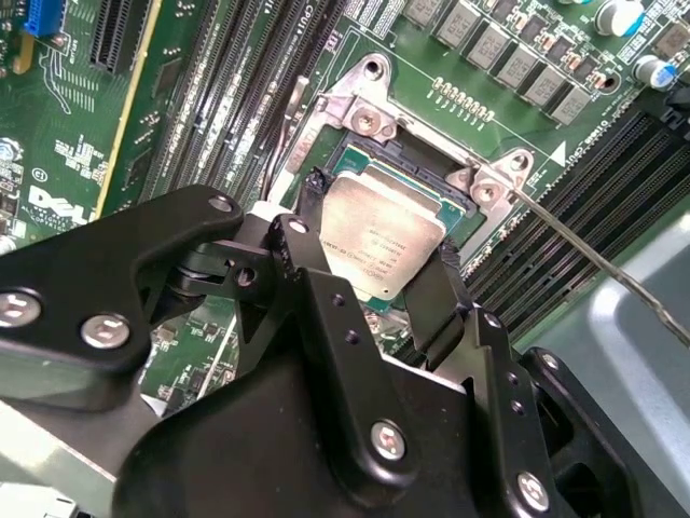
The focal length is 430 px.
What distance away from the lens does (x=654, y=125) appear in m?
0.127

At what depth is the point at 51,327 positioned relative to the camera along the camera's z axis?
57 millimetres

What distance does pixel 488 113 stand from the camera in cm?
13.0

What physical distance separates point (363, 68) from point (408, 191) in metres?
0.040

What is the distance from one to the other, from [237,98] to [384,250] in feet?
0.223

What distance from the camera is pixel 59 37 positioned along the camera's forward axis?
122mm

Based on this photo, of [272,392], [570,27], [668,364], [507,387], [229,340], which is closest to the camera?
[272,392]

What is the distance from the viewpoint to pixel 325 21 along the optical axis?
0.117 meters

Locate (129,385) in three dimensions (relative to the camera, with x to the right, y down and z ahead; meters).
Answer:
(-0.031, 0.019, 0.062)

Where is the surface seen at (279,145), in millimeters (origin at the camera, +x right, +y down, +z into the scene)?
(-21, -36, 137)

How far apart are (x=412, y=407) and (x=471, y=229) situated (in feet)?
0.286

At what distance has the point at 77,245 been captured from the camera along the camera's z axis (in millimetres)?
72

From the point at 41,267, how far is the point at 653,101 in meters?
0.152

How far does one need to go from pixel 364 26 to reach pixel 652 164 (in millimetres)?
101

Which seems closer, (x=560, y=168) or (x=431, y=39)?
(x=431, y=39)

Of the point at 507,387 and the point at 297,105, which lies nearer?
the point at 507,387

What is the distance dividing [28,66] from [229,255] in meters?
0.085

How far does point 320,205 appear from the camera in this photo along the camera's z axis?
5.26 inches

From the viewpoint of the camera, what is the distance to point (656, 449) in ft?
0.416

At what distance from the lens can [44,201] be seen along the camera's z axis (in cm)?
15.3

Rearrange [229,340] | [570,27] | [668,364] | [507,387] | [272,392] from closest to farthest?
[272,392] < [507,387] < [570,27] < [668,364] < [229,340]

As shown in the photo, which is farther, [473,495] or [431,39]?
[431,39]

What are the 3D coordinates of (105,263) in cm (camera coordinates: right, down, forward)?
(-4.0, 0.1, 7.2)
